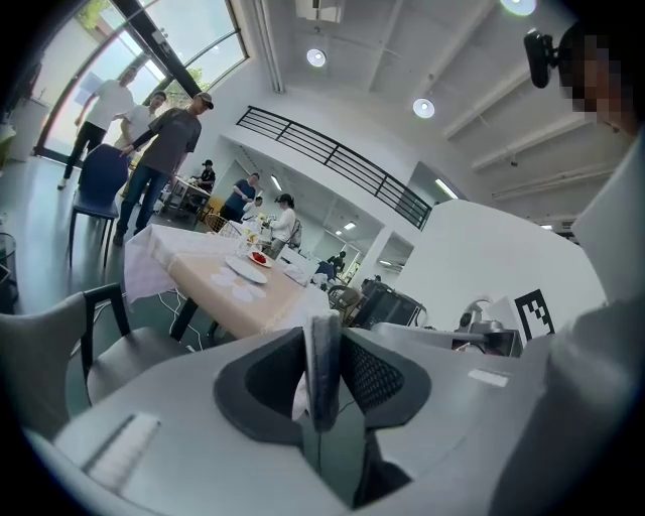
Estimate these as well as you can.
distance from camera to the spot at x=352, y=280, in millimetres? 3529 millimetres
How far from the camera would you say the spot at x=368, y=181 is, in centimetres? 356.7 centimetres
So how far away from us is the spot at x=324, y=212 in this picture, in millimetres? 5070 millimetres
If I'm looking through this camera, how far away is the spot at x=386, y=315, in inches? 81.4 inches
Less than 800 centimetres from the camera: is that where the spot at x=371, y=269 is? yes
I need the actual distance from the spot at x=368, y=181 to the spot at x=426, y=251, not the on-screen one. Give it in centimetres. 220.9 centimetres
